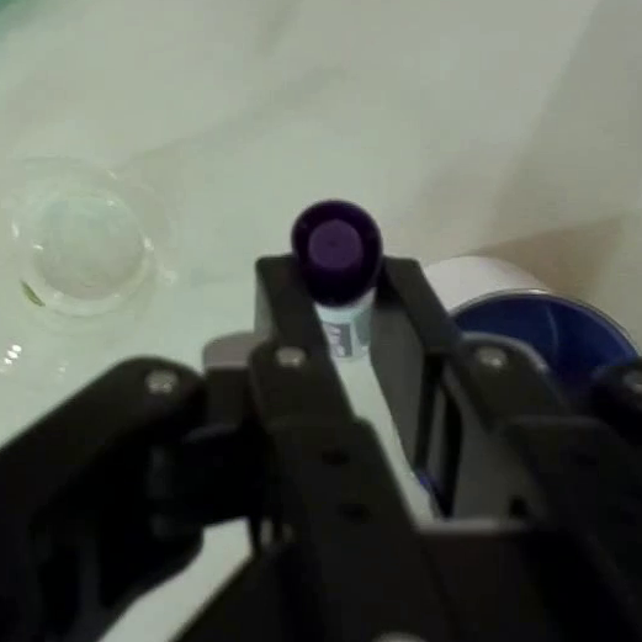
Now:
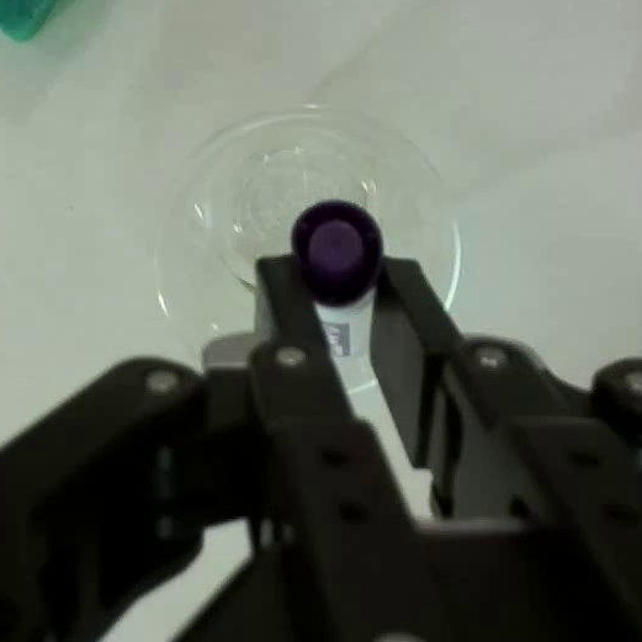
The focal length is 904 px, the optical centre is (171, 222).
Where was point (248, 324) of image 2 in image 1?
[20, 323]
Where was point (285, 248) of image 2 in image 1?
[68, 273]
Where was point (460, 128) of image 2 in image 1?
[229, 229]
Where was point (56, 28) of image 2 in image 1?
out of view
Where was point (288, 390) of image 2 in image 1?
on the gripper
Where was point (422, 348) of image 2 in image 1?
on the gripper
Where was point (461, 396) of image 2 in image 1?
on the gripper
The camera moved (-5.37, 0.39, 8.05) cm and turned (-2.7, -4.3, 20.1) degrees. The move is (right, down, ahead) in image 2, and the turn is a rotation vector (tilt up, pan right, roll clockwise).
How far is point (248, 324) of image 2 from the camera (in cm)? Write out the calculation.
Match in image 1: (20, 323)
Lens distortion: small
With the camera's turn undone = (20, 323) rotated by (2.7, 4.3, -20.1) degrees = (124, 314)
Parallax in x = 124 - 248 = -124 px
Pixels from centre = 124 - 171 = -47 px
Depth = (focal length * move right - pixels from centre * move ahead) / parallax = (904 * (-5.37) - (-47) * 8.05) / (-124) = (-4854.48 - (-378.35)) / (-124) = -4476.13 / (-124) = 36.1 cm
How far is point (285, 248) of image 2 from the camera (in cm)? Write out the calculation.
Match in image 1: (68, 273)
Lens distortion: small
With the camera's turn undone = (68, 273) rotated by (2.7, 4.3, -20.1) degrees = (151, 251)
Parallax in x = 151 - 285 = -134 px
Pixels from centre = 151 - 171 = -20 px
Depth = (focal length * move right - pixels from centre * move ahead) / parallax = (904 * (-5.37) - (-20) * 8.05) / (-134) = (-4854.48 - (-161)) / (-134) = -4693.48 / (-134) = 35.0 cm
